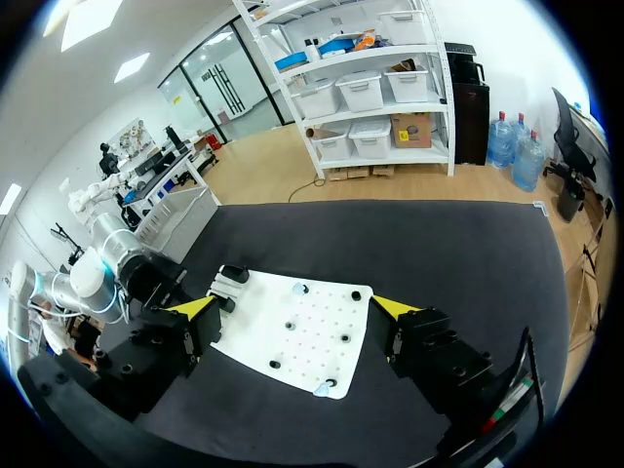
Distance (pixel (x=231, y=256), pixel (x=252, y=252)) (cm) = 5
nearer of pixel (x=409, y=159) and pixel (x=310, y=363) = pixel (x=310, y=363)
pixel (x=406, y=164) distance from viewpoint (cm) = 157
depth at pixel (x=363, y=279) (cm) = 28
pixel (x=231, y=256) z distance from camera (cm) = 43
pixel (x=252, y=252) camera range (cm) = 41
